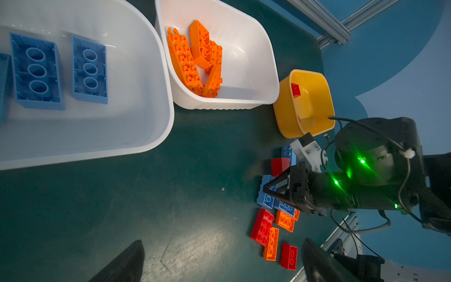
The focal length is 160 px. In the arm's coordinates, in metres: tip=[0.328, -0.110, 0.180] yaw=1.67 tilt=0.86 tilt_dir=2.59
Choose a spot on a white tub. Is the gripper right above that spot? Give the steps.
White tub: at (249, 86)
Spot straight below the gripper: (156, 205)
Error right in the picture: about 0.192 m
Error up in the picture: about 0.238 m
Picture right, in the arm's axes = (cos(yaw), sin(yaw)) = (cos(1.67), sin(1.67)) = (-0.099, 0.995)
Picture up, in the arm's axes = (-sin(yaw), cos(yaw)) = (-0.995, -0.099)
Move = error right * picture right + error up * picture up = 0.192 * (-0.099, 0.995) + 0.238 * (-0.995, -0.099) = (-0.256, 0.167) m
New position = tip + move = (0.328, -0.110) + (-0.256, 0.167) = (0.072, 0.057) m
Distance to move = sqrt((-0.256)^2 + 0.167^2) = 0.306 m
Lined up (within 0.02 m)? 0.306 >= 0.02, so no
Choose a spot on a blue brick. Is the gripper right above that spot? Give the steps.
Blue brick: at (90, 83)
Spot straight below the gripper: (156, 205)
Error right in the picture: about -0.090 m
Error up in the picture: about 0.139 m
Picture right, in the arm's axes = (cos(yaw), sin(yaw)) = (cos(1.67), sin(1.67)) = (-0.099, 0.995)
Picture up, in the arm's axes = (-sin(yaw), cos(yaw)) = (-0.995, -0.099)
Move = error right * picture right + error up * picture up = -0.090 * (-0.099, 0.995) + 0.139 * (-0.995, -0.099) = (-0.129, -0.103) m
New position = tip + move = (0.328, -0.110) + (-0.129, -0.103) = (0.199, -0.213) m
Distance to move = sqrt((-0.129)^2 + (-0.103)^2) = 0.165 m
Lined up (within 0.02 m)? 0.165 >= 0.02, so no
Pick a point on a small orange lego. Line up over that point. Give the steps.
Small orange lego: at (270, 252)
Spot straight below the gripper: (156, 205)
Error right in the picture: about 0.242 m
Error up in the picture: about -0.111 m
Picture right, in the arm's axes = (cos(yaw), sin(yaw)) = (cos(1.67), sin(1.67)) = (-0.099, 0.995)
Picture up, in the arm's axes = (-sin(yaw), cos(yaw)) = (-0.995, -0.099)
Move = error right * picture right + error up * picture up = 0.242 * (-0.099, 0.995) + (-0.111) * (-0.995, -0.099) = (0.086, 0.252) m
New position = tip + move = (0.328, -0.110) + (0.086, 0.252) = (0.414, 0.142) m
Distance to move = sqrt(0.086^2 + 0.252^2) = 0.266 m
Lined up before moving (within 0.02 m)? 0.266 >= 0.02, so no
